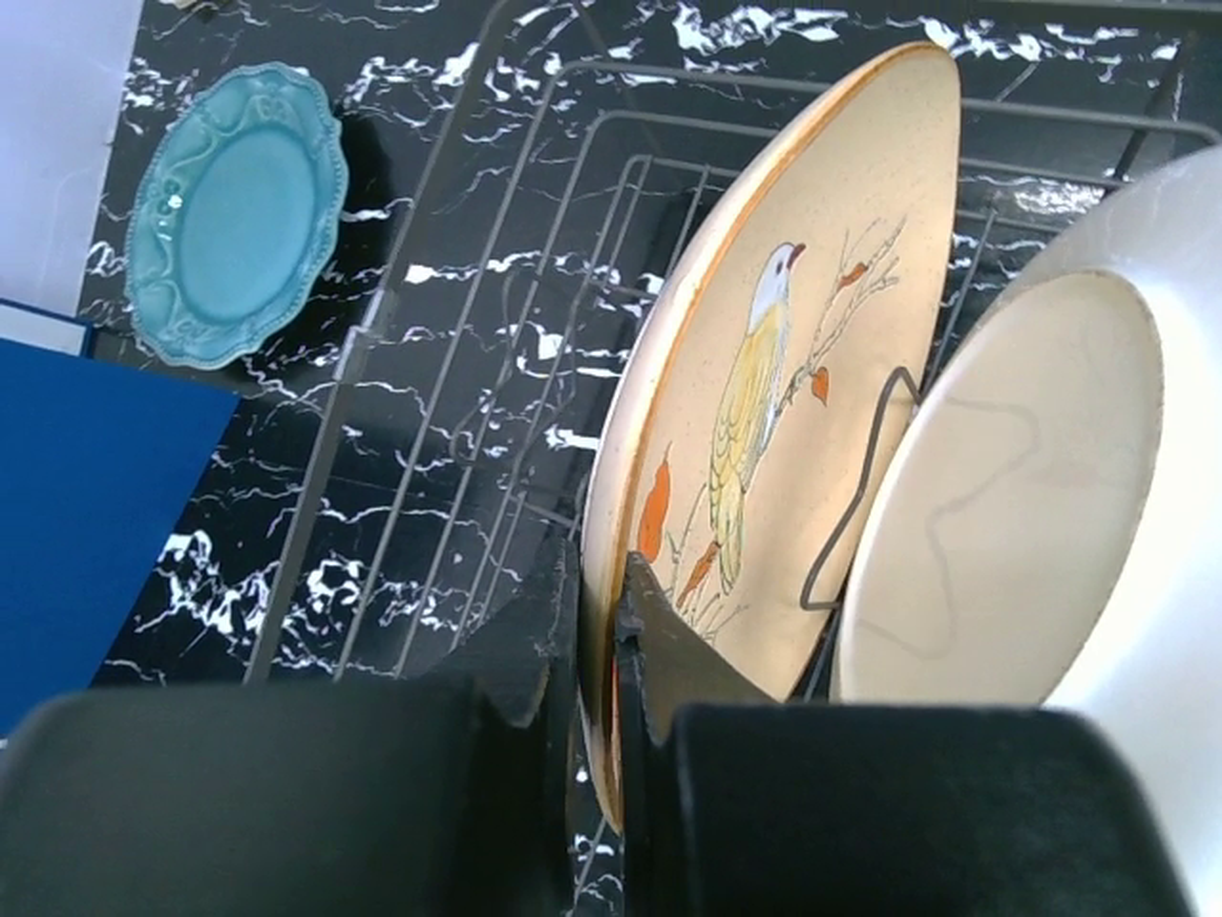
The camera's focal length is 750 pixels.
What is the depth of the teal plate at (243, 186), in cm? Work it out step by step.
True size ≈ 20.4 cm
Edge pixels: (165, 362), (307, 76)
Apparent size = √((307 - 165)² + (362 - 76)²) = 319 px
Distance = focal length × true size / apparent size = 750 × 20.4 / 319 = 48.0 cm
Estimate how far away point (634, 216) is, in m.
0.373
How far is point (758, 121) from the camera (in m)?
0.349
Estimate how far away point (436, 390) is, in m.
0.412
